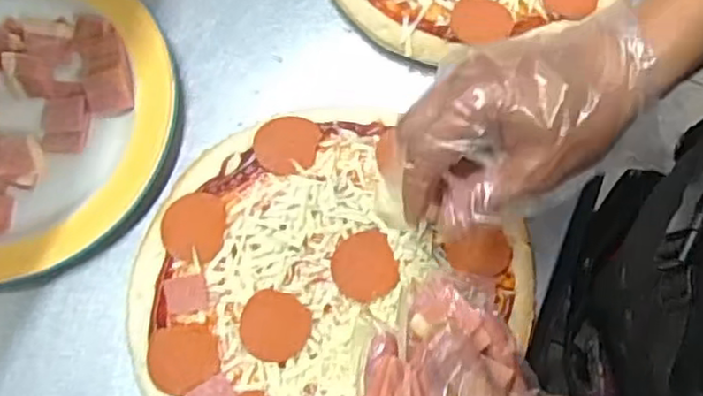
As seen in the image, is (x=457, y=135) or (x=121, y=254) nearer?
(x=457, y=135)

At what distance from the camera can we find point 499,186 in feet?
1.144

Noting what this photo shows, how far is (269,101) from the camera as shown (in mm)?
528

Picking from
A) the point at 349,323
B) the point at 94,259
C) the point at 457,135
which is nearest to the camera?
the point at 457,135

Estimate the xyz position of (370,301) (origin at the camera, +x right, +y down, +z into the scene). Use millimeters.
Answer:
(15, 68, 460)

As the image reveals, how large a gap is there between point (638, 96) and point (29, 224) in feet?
1.355

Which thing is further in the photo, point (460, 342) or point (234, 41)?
point (234, 41)

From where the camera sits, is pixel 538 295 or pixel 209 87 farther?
pixel 209 87

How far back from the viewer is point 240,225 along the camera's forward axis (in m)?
0.483

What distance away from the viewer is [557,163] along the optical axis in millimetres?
333

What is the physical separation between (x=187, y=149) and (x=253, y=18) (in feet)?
0.373

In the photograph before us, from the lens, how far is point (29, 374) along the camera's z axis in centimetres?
49.9

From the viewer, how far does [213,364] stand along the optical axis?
1.532 feet

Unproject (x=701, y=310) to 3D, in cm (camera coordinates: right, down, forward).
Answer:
(15.9, 5.1, 29.7)

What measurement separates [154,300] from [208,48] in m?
0.191

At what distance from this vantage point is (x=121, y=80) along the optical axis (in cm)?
52.0

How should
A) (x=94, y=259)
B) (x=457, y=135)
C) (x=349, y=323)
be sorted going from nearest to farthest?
(x=457, y=135)
(x=349, y=323)
(x=94, y=259)

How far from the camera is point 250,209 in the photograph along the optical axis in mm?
485

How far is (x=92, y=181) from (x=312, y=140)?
0.158 meters

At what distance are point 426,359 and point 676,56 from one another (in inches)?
7.71

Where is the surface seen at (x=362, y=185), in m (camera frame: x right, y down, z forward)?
(0.010, -0.009, 0.486)

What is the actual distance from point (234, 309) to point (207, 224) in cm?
6.0

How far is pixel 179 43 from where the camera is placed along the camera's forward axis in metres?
0.541
